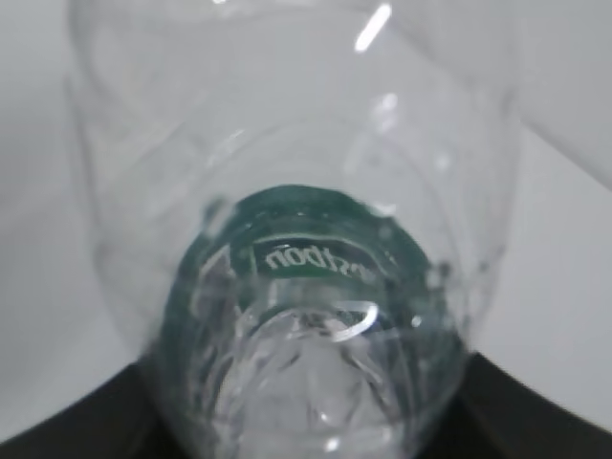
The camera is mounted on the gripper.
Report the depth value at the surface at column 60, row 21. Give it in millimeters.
Estimated at 319 millimeters.

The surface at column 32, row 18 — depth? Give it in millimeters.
Roughly 310 millimeters.

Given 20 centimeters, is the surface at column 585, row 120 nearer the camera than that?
no

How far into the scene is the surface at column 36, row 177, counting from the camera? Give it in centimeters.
Its depth is about 26.2 centimeters.

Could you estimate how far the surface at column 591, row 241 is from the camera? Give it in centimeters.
43.1 centimeters or so.

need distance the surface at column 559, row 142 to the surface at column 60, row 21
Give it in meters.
Approximately 0.461 meters.

